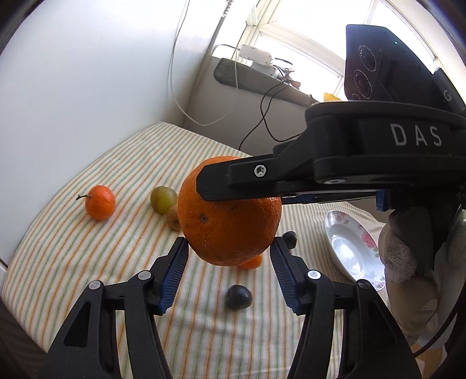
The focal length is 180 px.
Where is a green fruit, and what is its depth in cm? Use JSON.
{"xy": [164, 198], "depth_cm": 20.3}
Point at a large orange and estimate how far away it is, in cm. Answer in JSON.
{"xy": [227, 233], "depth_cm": 9.6}
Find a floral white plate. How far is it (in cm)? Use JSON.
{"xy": [355, 250], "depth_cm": 28.0}
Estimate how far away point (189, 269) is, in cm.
16.9
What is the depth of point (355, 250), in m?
0.280
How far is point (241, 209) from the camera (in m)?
0.095
